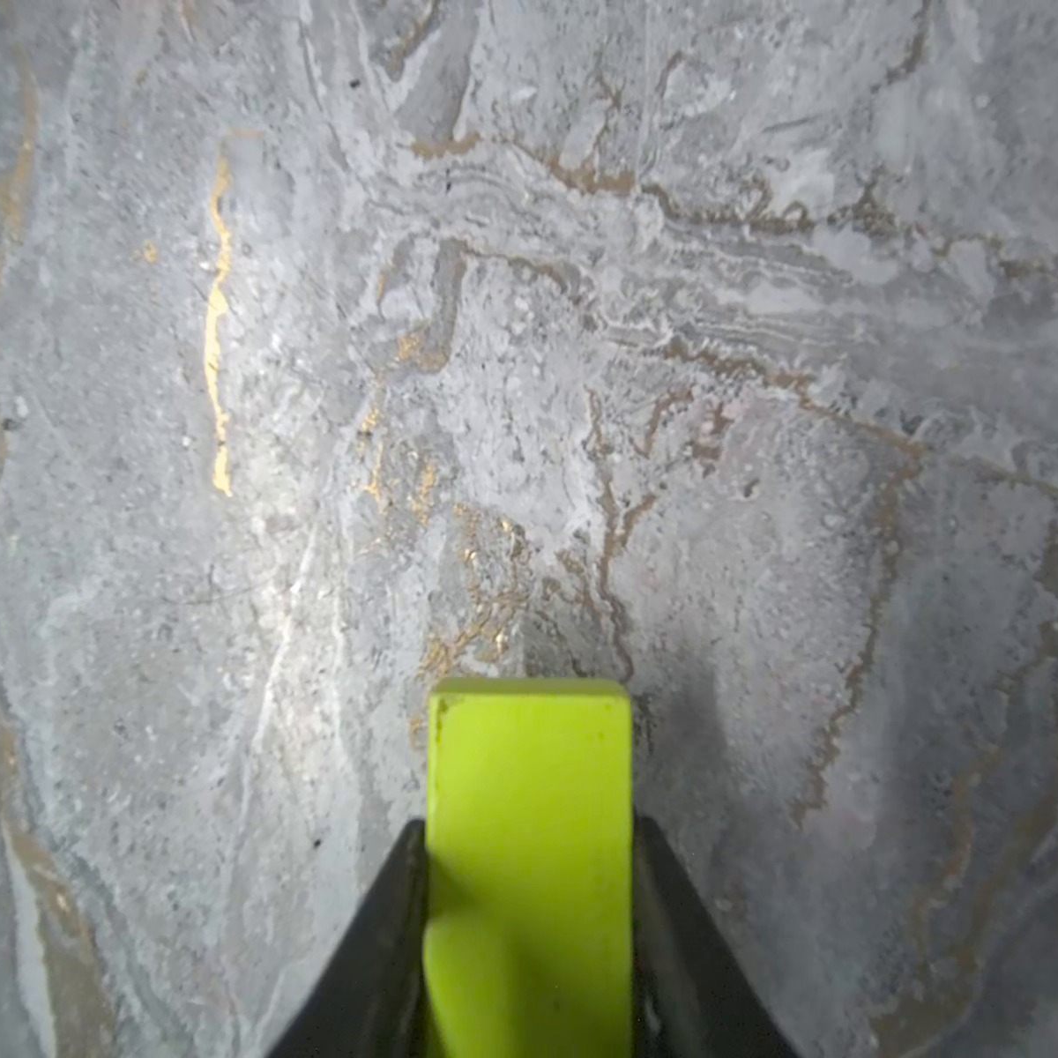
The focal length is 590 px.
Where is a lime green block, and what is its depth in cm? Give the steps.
Position in the image: (527, 813)
Endpoints: (429, 868), (629, 868)
Apparent size = 629 - 429 = 200 px
Real size ≈ 2.7 cm
Distance = focal length * real size / apparent size = 590 * 2.7 / 200 = 8.0 cm
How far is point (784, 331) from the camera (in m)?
0.116
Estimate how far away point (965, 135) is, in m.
0.114
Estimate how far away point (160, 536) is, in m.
0.123
